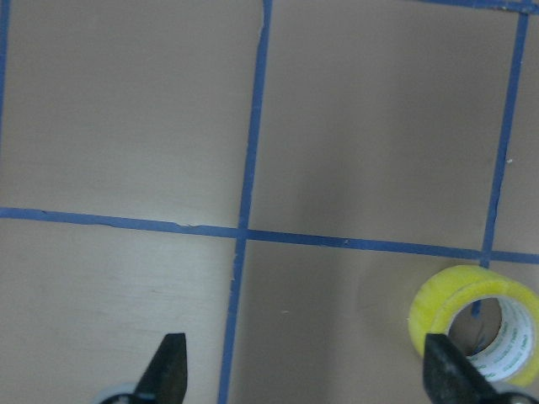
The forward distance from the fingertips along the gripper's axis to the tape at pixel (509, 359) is 18.3 cm.
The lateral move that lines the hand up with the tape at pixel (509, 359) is 20.5 cm right.
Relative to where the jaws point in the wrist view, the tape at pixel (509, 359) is 10.6 cm down.
